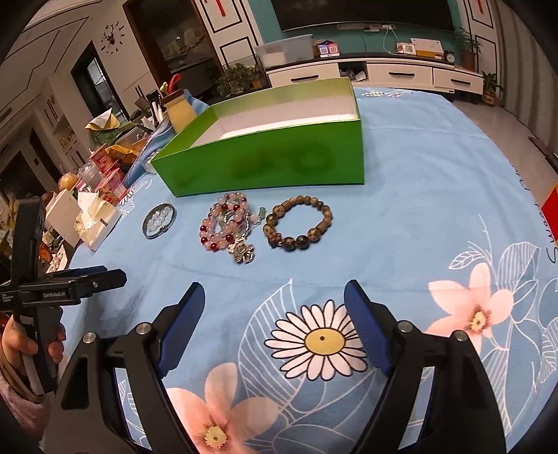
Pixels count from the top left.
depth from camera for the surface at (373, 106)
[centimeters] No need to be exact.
About 34 centimeters.
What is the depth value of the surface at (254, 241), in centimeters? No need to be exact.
Approximately 21 centimeters.
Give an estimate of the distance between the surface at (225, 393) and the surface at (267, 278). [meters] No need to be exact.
0.10 meters or so.
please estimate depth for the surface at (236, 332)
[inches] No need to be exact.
I'd estimate 6 inches.
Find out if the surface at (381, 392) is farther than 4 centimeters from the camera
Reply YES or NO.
YES
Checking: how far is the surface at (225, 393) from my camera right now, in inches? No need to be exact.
5 inches from the camera.
